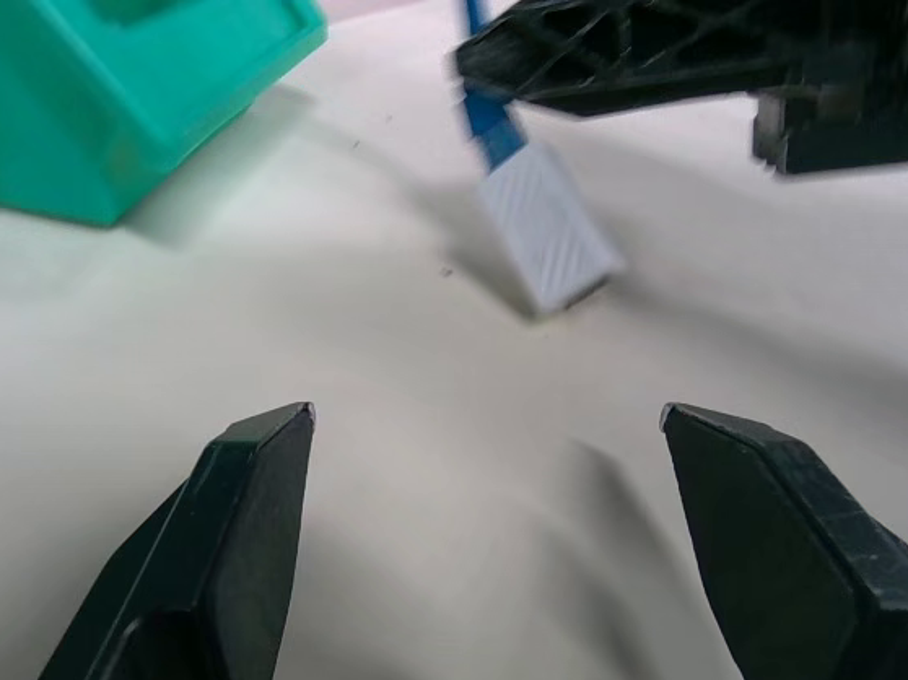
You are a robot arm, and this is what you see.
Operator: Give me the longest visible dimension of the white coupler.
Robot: around 3.6 centimeters
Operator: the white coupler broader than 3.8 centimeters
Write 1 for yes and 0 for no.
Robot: 0
